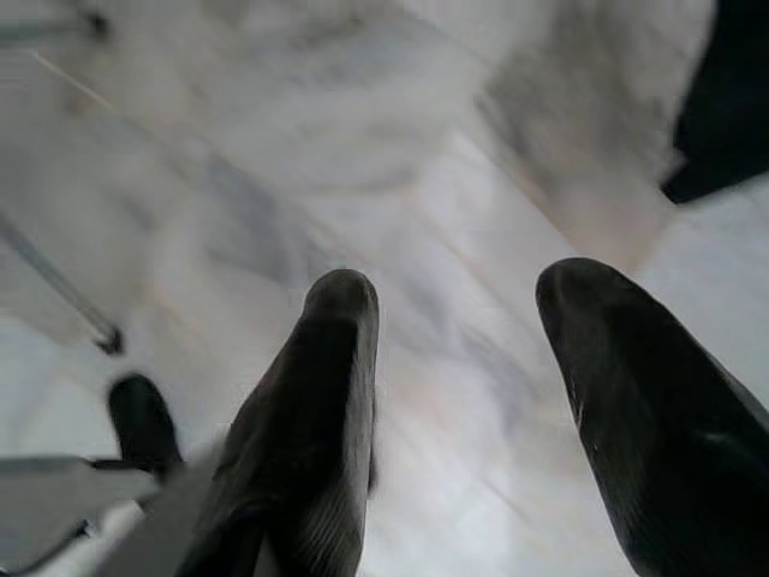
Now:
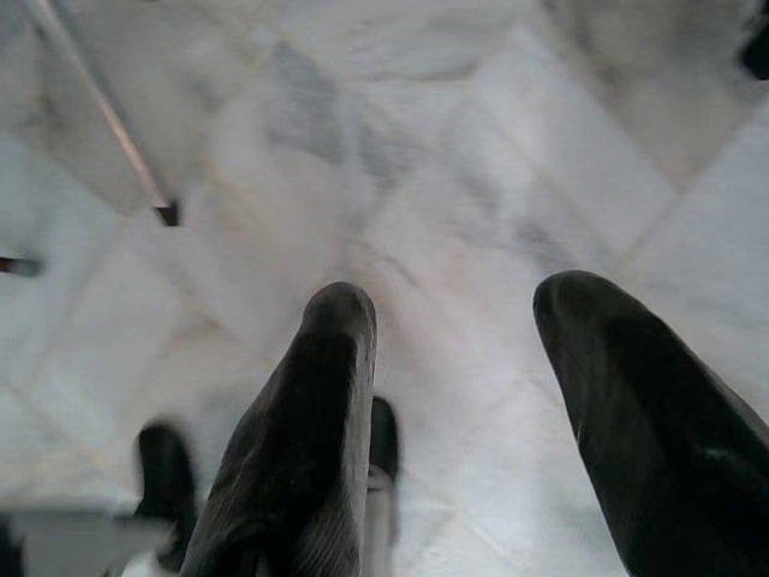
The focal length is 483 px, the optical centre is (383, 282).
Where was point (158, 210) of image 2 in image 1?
[98, 343]
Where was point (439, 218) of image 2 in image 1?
[387, 331]
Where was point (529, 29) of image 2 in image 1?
[464, 134]
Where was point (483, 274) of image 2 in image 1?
[434, 385]
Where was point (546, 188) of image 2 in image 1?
[489, 294]
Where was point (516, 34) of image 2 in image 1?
[451, 139]
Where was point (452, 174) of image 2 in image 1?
[397, 286]
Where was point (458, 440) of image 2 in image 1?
[420, 551]
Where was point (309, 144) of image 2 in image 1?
[252, 262]
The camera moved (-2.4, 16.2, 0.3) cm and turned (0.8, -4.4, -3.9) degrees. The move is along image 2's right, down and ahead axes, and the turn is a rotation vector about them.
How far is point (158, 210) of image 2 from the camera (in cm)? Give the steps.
In image 1: (98, 343)
Lens distortion: small
Corrected for the turn = (98, 343) rotated by (-0.8, 4.4, 3.9) degrees = (142, 330)
Shift in y = 330 − 210 = 120 px
Pixels from centre = 330 − 282 = 48 px
Depth = (focal length × move down − pixels from centre × move ahead) / shift = (483 × 16.2 − 48 × 0.3) / 120 = (7824.6 − 14.4) / 120 = 7810.2 / 120 = 65.1 cm
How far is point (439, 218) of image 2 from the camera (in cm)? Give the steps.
In image 1: (387, 331)
Lens distortion: small
Corrected for the turn = (387, 331) rotated by (-0.8, 4.4, 3.9) degrees = (421, 339)
Shift in y = 339 − 218 = 121 px
Pixels from centre = 339 − 282 = 57 px
Depth = (focal length × move down − pixels from centre × move ahead) / shift = (483 × 16.2 − 57 × 0.3) / 121 = (7824.6 − 17.1) / 121 = 7807.5 / 121 = 64.5 cm
